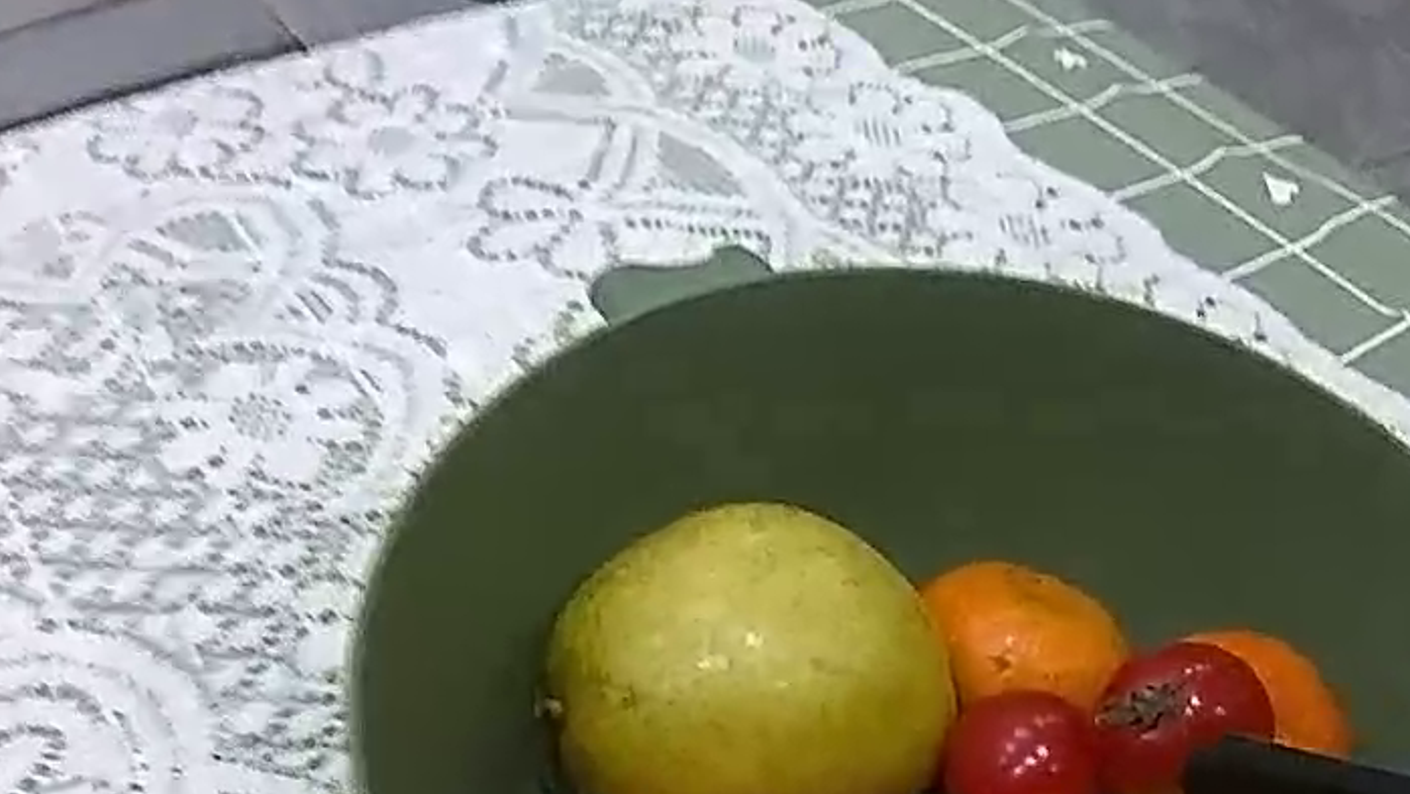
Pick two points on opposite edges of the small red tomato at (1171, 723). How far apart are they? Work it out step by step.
Actual size ≈ 3.0 cm
Opposite edges: (1102, 782), (1244, 662)
Size in the image = sqrt((1244 - 1102)^2 + (782 - 662)^2) = 186 px
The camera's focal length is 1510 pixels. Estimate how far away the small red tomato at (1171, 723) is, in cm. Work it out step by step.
Depth = focal length * actual size / size in the image = 1510 * 3.0 / 186 = 24.4 cm
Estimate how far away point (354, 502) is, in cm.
33.6
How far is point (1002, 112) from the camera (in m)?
0.503
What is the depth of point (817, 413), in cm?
28.4
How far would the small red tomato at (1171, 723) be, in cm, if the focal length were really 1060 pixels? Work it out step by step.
Depth = focal length * actual size / size in the image = 1060 * 3.0 / 186 = 17.1 cm
